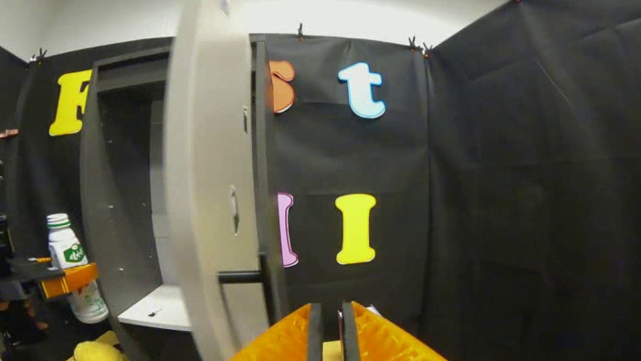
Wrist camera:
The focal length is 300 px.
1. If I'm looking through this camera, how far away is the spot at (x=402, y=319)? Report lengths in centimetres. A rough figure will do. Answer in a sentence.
Measured from the camera, the spot at (x=402, y=319) is 107 centimetres away.
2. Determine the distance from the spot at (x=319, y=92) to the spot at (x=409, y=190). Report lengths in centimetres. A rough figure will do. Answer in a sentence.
A straight line from the spot at (x=319, y=92) to the spot at (x=409, y=190) would be 56 centimetres long.
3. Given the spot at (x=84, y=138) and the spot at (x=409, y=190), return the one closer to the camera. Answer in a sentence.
From the camera's viewpoint, the closer of the spot at (x=84, y=138) and the spot at (x=409, y=190) is the spot at (x=84, y=138).
